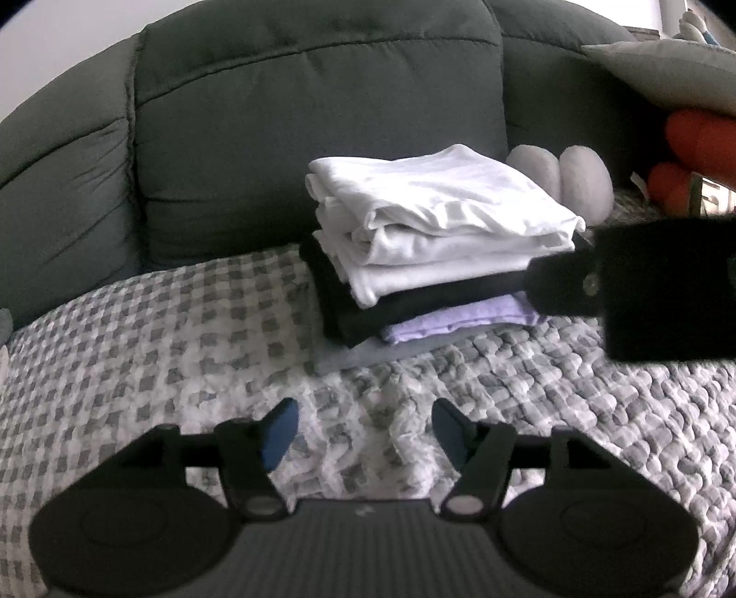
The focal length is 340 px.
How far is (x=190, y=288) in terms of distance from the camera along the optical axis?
377 mm

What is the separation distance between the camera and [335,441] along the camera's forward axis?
21.4cm

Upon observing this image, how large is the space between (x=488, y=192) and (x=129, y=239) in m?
0.514

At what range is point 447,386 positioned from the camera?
24.3 cm

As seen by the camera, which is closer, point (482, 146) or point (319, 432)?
point (319, 432)

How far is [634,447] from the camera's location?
0.557 ft

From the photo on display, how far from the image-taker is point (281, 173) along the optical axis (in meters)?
0.383

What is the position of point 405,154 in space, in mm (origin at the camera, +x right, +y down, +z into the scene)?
(51, -207, 389)

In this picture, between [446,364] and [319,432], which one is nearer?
[319,432]

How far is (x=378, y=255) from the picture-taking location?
0.207 metres

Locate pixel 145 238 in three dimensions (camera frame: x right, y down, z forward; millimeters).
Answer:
(-346, -132, 452)

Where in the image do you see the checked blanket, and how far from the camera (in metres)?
(138, 350), 0.302 metres

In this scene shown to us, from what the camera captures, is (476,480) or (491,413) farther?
(491,413)

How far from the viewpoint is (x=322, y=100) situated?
0.366 metres

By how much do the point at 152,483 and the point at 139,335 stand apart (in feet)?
1.082

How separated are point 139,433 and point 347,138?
38.4 centimetres

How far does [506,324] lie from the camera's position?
0.923ft

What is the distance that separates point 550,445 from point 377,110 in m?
0.420
